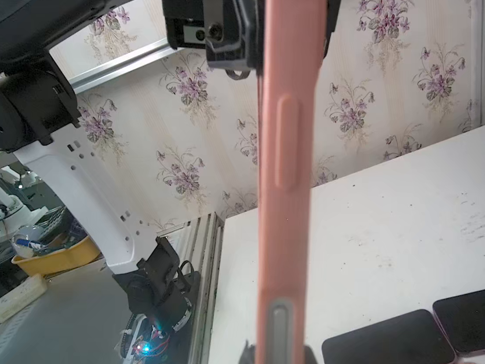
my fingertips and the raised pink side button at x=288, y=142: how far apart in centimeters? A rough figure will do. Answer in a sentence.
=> From the end effector fingertips to the raised pink side button at x=288, y=142 it is 7 cm.
